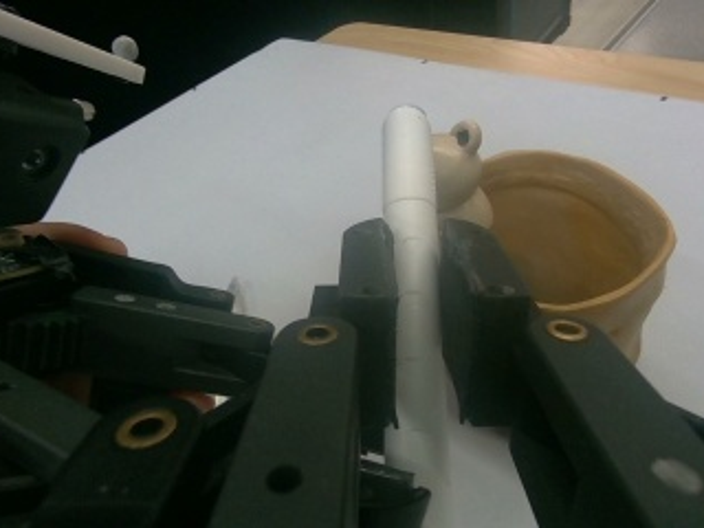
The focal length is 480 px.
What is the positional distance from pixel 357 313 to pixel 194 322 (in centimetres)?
6.1

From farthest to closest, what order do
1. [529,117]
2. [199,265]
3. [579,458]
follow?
[529,117]
[199,265]
[579,458]

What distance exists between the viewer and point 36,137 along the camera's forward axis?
12.1 centimetres

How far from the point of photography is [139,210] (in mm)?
349

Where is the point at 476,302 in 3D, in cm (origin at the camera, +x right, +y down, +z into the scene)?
(1.9, 0.6, 7.3)

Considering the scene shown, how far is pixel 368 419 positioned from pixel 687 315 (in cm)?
18.6

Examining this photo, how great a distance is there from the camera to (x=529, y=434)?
72 millimetres

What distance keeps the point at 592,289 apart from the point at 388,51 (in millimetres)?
396

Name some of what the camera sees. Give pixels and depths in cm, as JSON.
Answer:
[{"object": "white pen", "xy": [414, 265], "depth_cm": 9.6}]

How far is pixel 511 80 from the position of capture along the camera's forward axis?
37.1 cm

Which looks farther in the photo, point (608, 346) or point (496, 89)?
point (496, 89)

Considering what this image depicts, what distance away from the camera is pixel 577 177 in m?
0.17

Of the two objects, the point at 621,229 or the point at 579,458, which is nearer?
the point at 579,458

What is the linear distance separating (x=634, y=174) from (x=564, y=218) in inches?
4.89

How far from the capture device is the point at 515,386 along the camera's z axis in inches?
3.02

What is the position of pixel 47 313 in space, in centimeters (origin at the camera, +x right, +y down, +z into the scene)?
(-7.2, 1.2, 11.7)

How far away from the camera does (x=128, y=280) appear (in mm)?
138

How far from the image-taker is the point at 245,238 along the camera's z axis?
300mm
